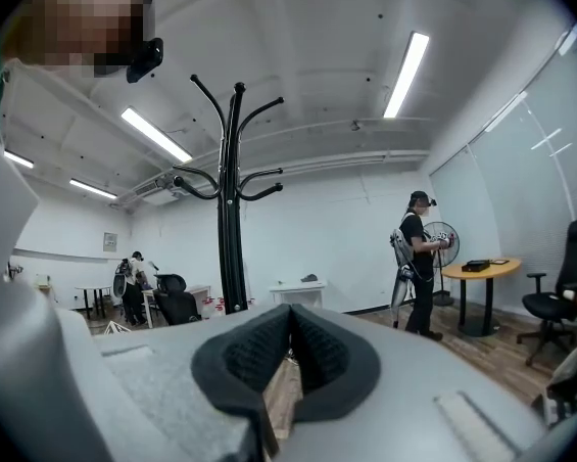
Locate the rack and estimate the distance from the camera (feet).
Answer: (232,203), 1.2 feet
depth of the surface at (385,155)
(in feet) Tell me briefly.
Answer: That's 7.8 feet.
Between the surface at (400,150) and the surface at (166,146), what's the distance, in feet? Tell me briefly.
Answer: About 12.6 feet.
